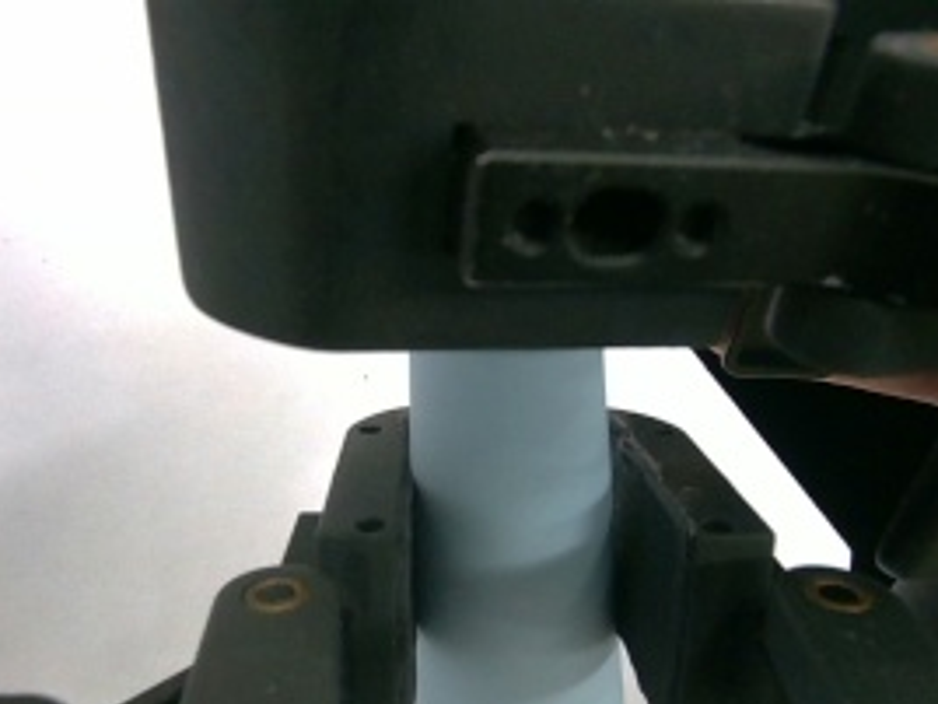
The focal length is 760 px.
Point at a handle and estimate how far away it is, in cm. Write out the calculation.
Location: (512, 614)
Opposite edges: (426, 582), (608, 579)
Size in pixels = √((608 − 426)² + (582 − 579)²) = 182 px
Physical size ≈ 2.6 cm
Distance = focal length × physical size / size in pixels = 760 × 2.6 / 182 = 10.9 cm
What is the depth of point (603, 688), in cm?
11.5
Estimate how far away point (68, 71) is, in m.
0.20
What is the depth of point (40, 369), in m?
0.15
